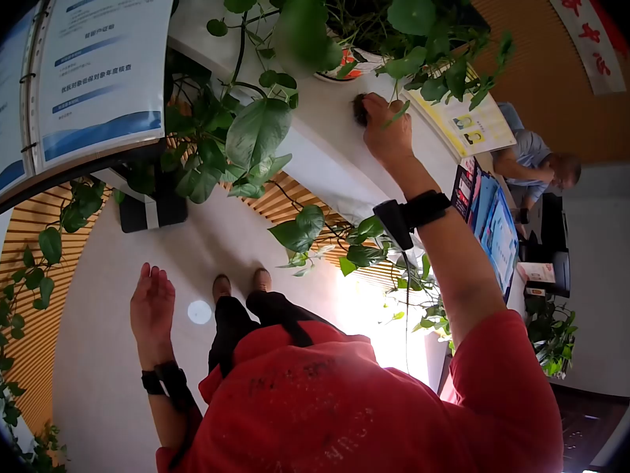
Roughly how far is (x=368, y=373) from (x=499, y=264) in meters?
0.529

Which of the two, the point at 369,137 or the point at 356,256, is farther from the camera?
the point at 356,256

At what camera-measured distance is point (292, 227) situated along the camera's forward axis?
62.3 centimetres

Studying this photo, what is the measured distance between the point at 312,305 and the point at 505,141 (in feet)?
3.816

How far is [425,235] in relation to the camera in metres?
0.290

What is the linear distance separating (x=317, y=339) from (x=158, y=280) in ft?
0.888

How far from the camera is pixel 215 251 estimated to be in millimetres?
1116

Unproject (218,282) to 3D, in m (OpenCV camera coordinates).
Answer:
(-0.446, 0.215, 1.051)

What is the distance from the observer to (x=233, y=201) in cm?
111.1

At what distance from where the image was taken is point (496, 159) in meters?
0.879

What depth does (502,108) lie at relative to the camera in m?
0.937

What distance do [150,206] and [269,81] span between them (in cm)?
99.3

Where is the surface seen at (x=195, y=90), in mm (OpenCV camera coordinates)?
(-231, -280, 364)

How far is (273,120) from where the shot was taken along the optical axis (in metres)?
0.247

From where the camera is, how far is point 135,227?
893 mm

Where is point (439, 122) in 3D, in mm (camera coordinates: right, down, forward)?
(253, -233, 409)

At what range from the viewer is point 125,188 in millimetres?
808

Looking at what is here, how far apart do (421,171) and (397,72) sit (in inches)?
6.05

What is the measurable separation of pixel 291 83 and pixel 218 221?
37.93 inches
